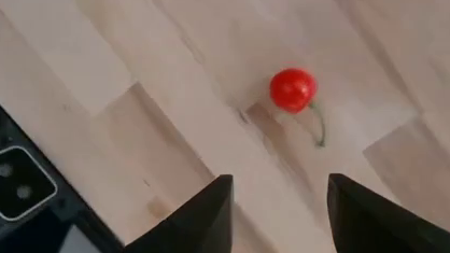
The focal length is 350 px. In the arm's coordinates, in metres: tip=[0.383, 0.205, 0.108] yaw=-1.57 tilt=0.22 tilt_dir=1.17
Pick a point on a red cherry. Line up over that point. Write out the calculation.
Red cherry: at (293, 88)
Spot straight below the gripper: (306, 111)
Gap right in the picture ~ -0.007 m
Gap up in the picture ~ 0.017 m
Picture right, in the arm's axes = (cos(yaw), sin(yaw)) = (cos(-1.57), sin(-1.57)) = (0.001, -1.000)
Picture up, in the arm's axes = (-sin(yaw), cos(yaw)) = (1.000, 0.001)
Move = gap right * picture right + gap up * picture up = -0.007 * (0.001, -1.000) + 0.017 * (1.000, 0.001) = (0.017, 0.007) m
New position = tip + move = (0.383, 0.205) + (0.017, 0.007) = (0.400, 0.212) m
Distance to move = sqrt(0.017**2 + 0.007**2) = 0.018 m
Lined up before moving (within 0.02 m)? 0.018 < 0.02, so yes
